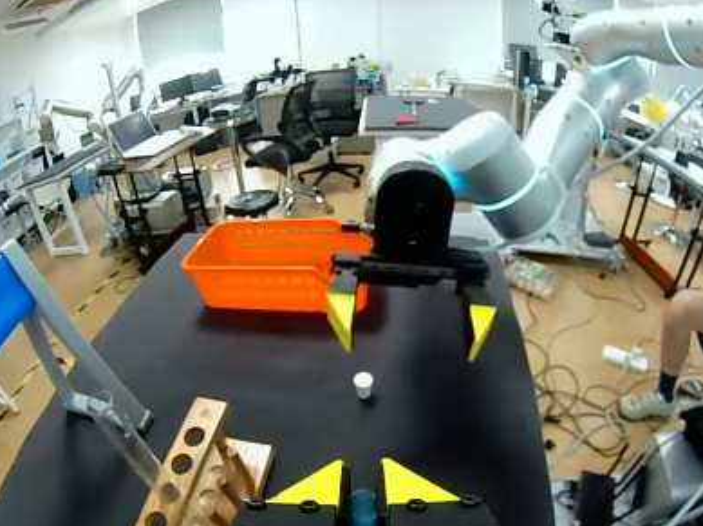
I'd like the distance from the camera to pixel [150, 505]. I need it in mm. About 238 mm from the camera.
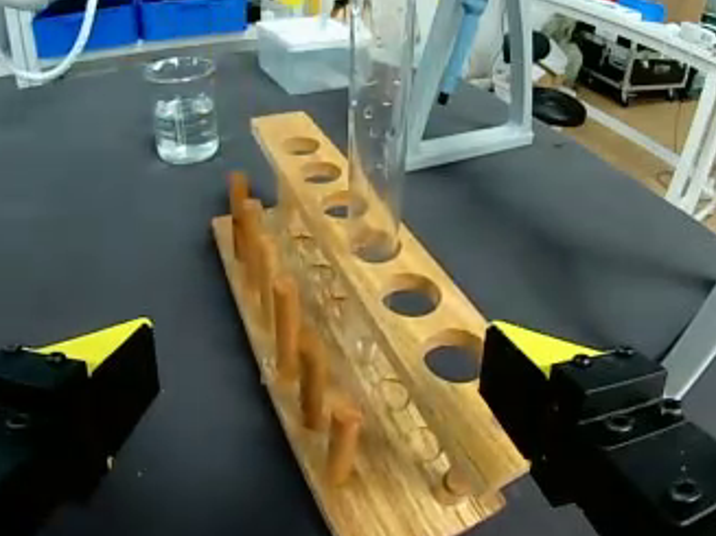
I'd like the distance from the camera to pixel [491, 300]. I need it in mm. About 283 mm from the camera.
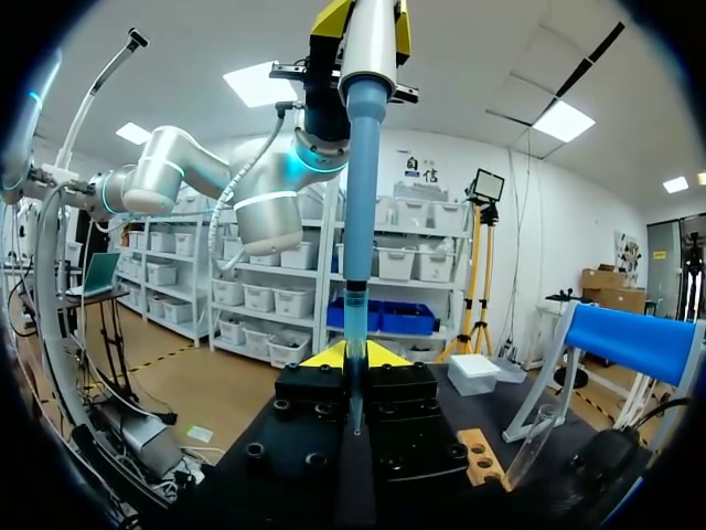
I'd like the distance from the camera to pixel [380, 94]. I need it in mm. About 74 mm from the camera.
